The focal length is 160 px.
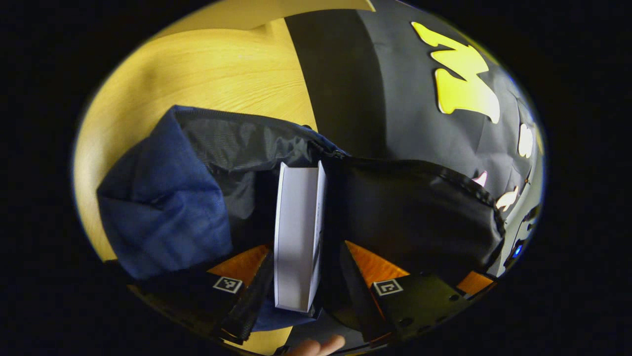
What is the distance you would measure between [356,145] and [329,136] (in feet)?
0.26

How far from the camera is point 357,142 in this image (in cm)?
40.1

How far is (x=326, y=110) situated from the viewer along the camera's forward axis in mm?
353

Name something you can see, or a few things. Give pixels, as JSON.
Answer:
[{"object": "white book", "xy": [298, 232]}, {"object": "blue schoolbag", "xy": [163, 207]}, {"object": "wooden table", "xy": [212, 73]}]

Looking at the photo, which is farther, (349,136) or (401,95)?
(349,136)

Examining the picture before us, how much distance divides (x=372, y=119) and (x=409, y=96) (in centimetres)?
11.9

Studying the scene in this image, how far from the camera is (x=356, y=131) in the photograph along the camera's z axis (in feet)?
1.23

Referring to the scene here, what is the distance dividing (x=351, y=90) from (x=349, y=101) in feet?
0.10

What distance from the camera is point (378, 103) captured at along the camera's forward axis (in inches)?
11.67

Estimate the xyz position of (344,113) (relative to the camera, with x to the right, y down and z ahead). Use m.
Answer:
(0.071, -0.184, 0.346)

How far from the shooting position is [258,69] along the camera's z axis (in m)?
0.17

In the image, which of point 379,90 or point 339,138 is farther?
point 339,138

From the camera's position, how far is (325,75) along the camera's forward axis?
0.928ft

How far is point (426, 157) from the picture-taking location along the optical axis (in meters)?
0.37

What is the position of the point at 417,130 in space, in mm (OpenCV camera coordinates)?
(264, -146, 319)

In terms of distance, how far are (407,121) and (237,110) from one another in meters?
0.36

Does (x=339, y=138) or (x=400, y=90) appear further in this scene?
(x=339, y=138)

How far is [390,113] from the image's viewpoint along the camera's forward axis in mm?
309
